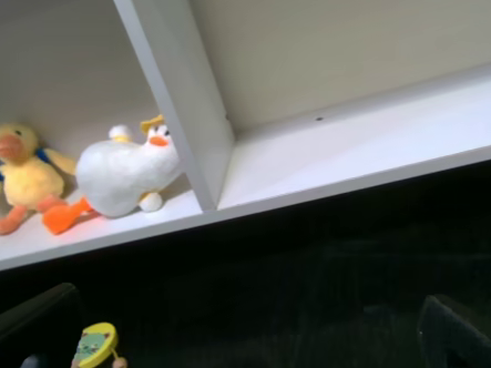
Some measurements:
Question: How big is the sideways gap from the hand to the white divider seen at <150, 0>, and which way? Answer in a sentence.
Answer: In the left-right direction, the white divider seen at <150, 0> is displaced from the claw by 8.7 centimeters to the left.

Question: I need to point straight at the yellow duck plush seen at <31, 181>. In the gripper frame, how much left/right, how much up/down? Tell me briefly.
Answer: Move 27.3 centimeters to the left and 12.9 centimeters down.

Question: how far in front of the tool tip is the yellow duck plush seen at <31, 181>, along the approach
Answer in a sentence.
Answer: Projected onto the approach axis, the distance from the fingertips to the yellow duck plush seen at <31, 181> comes to 30.2 centimeters.

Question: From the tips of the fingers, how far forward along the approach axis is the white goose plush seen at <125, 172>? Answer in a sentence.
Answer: The gripper's remaining advance to be level with the white goose plush seen at <125, 172> is 22.7 centimeters.

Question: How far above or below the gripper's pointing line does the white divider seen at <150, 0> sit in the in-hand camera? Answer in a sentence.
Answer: The TCP, moving up or down in the tool frame to center on the white divider seen at <150, 0>, needs to go 6.6 centimeters up.

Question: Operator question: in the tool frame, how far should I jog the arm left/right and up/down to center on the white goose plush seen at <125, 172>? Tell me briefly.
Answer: Go 12.5 centimeters to the left and 7.8 centimeters down.

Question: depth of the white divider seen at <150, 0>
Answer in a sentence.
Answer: The scene depth at the white divider seen at <150, 0> is 28.1 centimeters.

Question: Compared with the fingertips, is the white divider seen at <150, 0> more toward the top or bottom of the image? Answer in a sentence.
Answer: The white divider seen at <150, 0> is closer to the top edge than the fingertips.

